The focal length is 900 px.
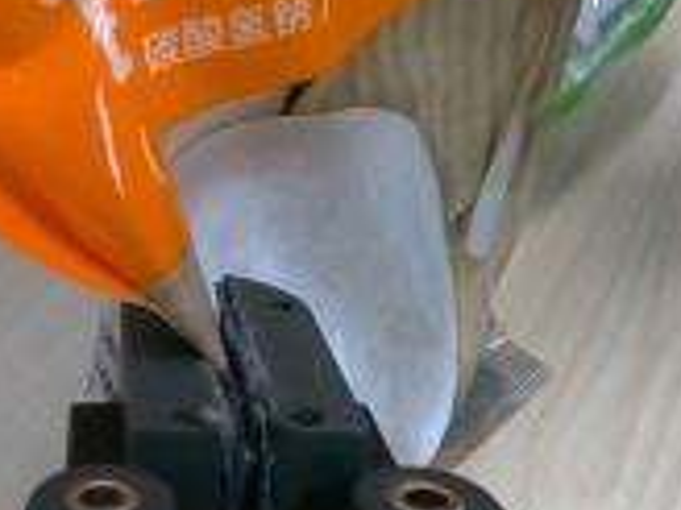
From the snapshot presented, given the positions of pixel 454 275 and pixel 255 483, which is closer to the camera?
pixel 255 483

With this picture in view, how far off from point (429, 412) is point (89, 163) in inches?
3.68

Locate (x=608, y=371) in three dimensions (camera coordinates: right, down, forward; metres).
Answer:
(0.061, 0.028, 0.231)

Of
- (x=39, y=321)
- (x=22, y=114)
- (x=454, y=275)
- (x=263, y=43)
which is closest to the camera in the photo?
(x=22, y=114)

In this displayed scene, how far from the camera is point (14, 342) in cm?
17.8

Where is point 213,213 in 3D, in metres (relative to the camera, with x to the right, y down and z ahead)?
(-0.015, -0.005, 0.105)

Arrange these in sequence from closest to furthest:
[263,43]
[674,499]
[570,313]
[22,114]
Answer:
[22,114]
[263,43]
[674,499]
[570,313]

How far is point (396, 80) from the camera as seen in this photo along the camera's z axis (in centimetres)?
11.6

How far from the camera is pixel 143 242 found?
0.257 ft

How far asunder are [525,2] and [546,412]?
0.11 meters

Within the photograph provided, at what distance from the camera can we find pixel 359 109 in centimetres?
11.2

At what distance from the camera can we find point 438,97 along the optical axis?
0.407 ft

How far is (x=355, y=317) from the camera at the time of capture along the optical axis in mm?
128

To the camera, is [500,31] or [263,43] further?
[500,31]

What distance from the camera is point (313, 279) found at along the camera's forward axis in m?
0.12

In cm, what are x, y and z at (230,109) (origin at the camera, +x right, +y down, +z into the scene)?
(-1.2, -1.6, 9.7)

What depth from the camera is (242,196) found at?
0.11 meters

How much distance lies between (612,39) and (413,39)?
0.19 metres

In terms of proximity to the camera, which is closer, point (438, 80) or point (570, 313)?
point (438, 80)

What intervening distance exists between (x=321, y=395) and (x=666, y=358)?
0.17 m

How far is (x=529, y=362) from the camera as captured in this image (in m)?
0.22

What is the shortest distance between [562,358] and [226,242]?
0.455 ft
